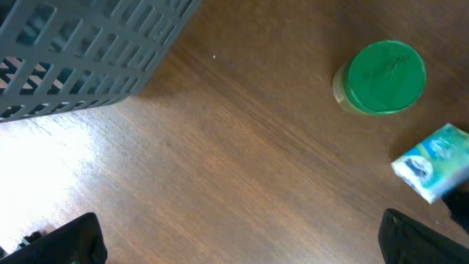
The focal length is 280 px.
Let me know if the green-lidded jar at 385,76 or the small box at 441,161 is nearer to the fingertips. The green-lidded jar, it's closer.
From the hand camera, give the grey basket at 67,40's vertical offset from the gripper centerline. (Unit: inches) About 1.7 inches up.
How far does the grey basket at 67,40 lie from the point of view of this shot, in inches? About 7.3 inches.
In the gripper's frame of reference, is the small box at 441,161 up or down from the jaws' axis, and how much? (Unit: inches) Shift 3.4 inches down.
